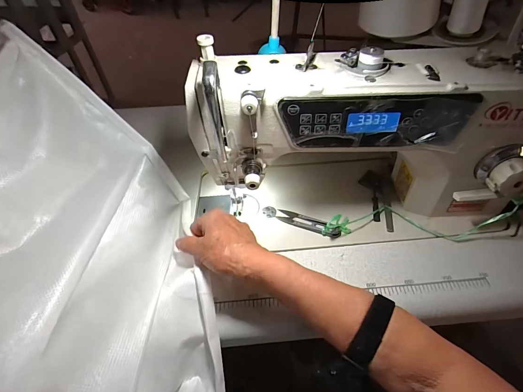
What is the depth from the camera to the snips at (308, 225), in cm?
46.5
